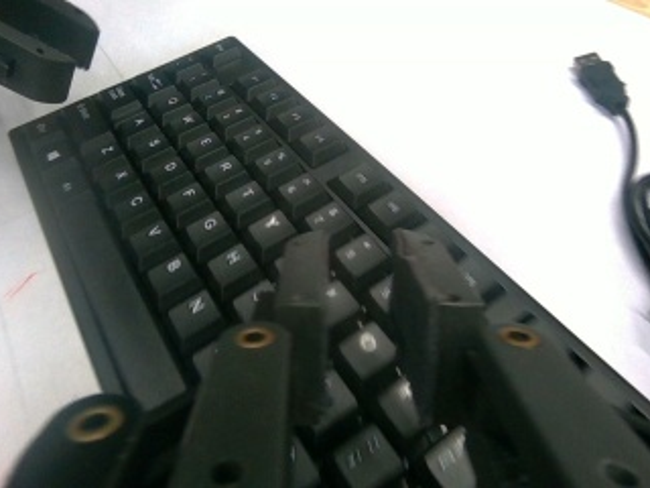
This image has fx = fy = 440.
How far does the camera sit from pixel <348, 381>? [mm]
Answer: 130 millimetres
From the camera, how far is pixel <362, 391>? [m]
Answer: 0.126 metres
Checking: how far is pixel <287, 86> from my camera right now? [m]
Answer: 0.215 metres
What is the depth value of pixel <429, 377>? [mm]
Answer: 76 millimetres
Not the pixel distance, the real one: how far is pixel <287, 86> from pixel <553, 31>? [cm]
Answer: 17.6 centimetres
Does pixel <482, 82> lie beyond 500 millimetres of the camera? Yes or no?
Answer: no
